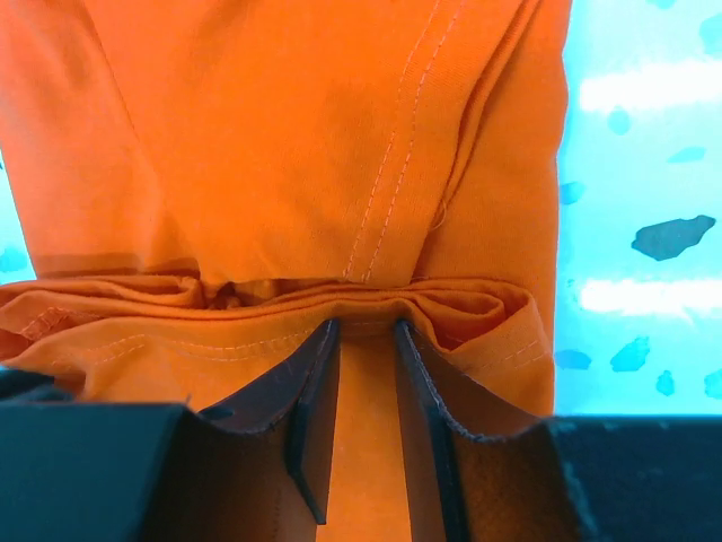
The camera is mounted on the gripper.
<question>With 70 millimetres more along my pointing direction, would I still be short of the orange t-shirt at 239,174? Return a boolean.</question>
<answer>false</answer>
<question>Exercise: find the lateral displacement from the fingertips to the orange t-shirt at 239,174. I need it in millimeters. A rough figure will do.</question>
<answer>left 42</answer>
